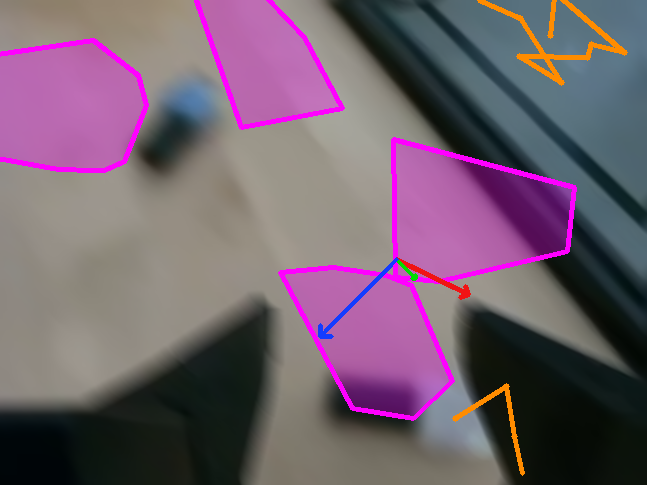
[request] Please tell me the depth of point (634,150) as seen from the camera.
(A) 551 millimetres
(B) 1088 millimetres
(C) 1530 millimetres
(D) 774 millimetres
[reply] (C) 1530 millimetres
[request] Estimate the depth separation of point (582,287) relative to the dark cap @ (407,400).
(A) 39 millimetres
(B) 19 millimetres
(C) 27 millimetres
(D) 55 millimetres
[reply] (A) 39 millimetres
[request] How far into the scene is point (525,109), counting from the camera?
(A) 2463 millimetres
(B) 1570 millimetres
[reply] (B) 1570 millimetres
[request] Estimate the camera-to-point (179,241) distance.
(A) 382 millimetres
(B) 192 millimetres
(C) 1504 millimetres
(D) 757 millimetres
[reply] (B) 192 millimetres
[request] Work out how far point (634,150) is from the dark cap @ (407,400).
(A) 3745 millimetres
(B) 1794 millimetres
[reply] (B) 1794 millimetres
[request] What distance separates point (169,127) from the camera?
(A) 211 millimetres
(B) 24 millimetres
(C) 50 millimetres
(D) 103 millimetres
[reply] (A) 211 millimetres
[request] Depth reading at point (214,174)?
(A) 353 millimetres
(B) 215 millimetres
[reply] (B) 215 millimetres
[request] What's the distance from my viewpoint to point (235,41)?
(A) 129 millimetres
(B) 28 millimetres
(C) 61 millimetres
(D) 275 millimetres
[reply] (D) 275 millimetres
